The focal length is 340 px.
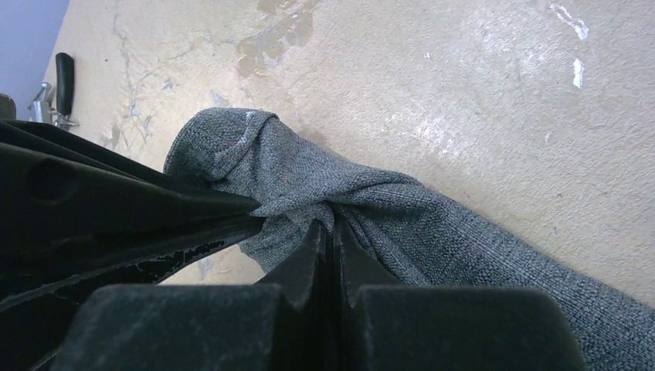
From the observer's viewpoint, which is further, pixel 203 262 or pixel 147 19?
pixel 147 19

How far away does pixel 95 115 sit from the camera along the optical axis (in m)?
0.306

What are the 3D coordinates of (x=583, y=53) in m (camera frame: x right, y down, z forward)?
(0.084, -0.046, 0.112)

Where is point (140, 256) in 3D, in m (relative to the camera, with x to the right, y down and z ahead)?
(-0.049, 0.017, 0.085)

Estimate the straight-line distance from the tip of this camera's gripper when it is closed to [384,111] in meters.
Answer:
0.056

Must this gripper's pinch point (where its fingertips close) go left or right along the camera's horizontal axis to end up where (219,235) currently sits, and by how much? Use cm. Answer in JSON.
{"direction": "left", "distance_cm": 3.7}

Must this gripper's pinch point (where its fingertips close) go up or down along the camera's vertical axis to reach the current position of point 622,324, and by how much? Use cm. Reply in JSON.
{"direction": "down", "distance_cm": 2.5}

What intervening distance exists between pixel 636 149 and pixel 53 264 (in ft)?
0.521

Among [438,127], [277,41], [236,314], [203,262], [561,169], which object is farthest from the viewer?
[203,262]

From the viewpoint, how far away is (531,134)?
0.120 m

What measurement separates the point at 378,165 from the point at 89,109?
0.305m

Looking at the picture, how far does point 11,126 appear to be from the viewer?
0.089 metres

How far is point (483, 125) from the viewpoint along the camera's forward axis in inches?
5.06

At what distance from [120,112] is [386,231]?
260 mm

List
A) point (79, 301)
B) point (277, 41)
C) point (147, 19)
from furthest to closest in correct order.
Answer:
point (147, 19) > point (277, 41) > point (79, 301)

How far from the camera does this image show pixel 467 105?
13.2 centimetres

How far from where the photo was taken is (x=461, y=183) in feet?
0.433

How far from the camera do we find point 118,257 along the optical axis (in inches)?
3.13

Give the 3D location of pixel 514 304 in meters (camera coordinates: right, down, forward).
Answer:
(0.018, 0.011, 0.033)

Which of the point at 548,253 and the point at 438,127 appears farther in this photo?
the point at 438,127

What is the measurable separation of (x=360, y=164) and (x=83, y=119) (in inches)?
12.07

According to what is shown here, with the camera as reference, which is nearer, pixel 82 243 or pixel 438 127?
pixel 82 243

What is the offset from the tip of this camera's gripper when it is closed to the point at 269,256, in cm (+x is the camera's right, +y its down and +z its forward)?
(-2.8, 1.5, 0.8)

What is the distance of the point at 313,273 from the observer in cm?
8.6

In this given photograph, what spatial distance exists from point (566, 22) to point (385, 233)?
3.91 inches

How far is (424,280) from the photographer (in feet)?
0.418
